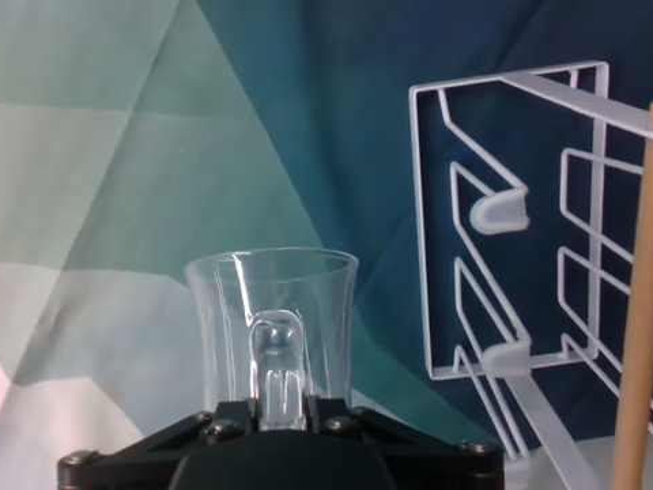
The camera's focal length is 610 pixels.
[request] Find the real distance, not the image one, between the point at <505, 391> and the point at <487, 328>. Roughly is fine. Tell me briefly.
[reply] About 0.06 metres.
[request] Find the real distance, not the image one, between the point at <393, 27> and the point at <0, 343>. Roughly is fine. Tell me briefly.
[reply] About 0.37 metres.
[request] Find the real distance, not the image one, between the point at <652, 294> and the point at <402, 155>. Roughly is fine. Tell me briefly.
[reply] About 0.20 metres.
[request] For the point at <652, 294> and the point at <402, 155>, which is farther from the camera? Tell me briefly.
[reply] The point at <402, 155>, by depth.
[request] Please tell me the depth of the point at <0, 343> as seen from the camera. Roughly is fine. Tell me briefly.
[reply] About 0.47 metres.
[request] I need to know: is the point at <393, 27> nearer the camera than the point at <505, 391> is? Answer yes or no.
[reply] yes
